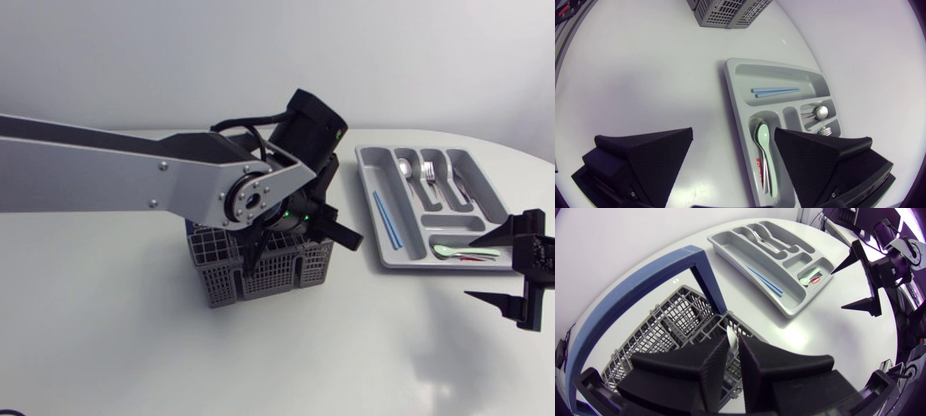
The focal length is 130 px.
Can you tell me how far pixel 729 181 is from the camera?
0.161 metres

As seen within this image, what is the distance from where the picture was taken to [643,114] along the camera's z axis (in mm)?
137

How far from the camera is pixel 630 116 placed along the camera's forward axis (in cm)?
12.6

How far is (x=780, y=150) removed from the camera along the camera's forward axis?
91 millimetres

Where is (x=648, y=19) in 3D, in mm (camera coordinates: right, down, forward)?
(-169, -152, 183)

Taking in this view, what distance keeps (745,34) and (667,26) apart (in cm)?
19.1

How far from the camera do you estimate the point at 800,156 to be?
0.066 metres

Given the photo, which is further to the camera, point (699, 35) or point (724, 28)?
point (724, 28)

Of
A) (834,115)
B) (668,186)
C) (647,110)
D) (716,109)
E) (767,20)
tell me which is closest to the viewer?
(668,186)

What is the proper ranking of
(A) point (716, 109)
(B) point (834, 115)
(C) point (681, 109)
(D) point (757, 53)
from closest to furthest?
(C) point (681, 109), (A) point (716, 109), (D) point (757, 53), (B) point (834, 115)

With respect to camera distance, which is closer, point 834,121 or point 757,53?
point 757,53

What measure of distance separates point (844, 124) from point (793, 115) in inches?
18.91

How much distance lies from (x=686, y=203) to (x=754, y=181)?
0.096 m

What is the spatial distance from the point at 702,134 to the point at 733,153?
0.178 feet

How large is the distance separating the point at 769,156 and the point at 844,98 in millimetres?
530

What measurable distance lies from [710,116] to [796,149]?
13.6cm

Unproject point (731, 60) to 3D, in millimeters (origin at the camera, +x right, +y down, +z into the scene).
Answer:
(-6, -57, 201)

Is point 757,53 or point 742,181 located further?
point 757,53

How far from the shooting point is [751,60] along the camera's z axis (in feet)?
0.728

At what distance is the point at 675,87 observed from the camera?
17.4cm

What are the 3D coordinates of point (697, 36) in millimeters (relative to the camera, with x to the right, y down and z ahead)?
(-73, -119, 228)

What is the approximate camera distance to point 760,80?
0.869 ft

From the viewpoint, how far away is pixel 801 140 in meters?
0.067
